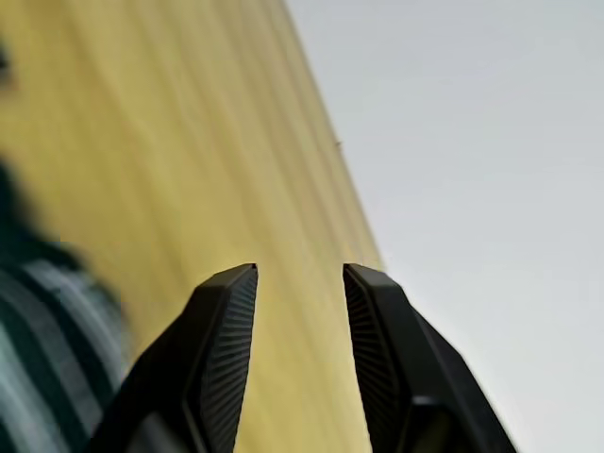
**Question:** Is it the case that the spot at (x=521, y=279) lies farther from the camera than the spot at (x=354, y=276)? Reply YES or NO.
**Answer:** YES

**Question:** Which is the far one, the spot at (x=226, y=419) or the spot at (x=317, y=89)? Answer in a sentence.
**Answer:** Of the spot at (x=226, y=419) and the spot at (x=317, y=89), the more remote from the camera is the spot at (x=317, y=89).

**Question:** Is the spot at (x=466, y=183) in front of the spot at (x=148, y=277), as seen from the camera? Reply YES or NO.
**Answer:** NO

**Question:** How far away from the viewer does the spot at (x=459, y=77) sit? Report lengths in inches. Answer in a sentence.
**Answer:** The depth of the spot at (x=459, y=77) is 19.1 in.

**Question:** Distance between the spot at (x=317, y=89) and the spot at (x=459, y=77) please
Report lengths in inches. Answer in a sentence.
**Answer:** The spot at (x=459, y=77) lies at a distance from the spot at (x=317, y=89) of about 10.0 in.

